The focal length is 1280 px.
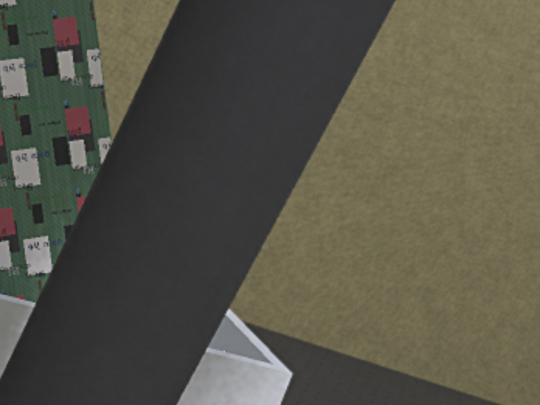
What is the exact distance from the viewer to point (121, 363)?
46.3cm

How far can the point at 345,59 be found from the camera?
1.431 feet

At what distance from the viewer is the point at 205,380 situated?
0.77 metres

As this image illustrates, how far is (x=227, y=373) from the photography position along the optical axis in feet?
2.54

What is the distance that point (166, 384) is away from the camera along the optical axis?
0.48 m
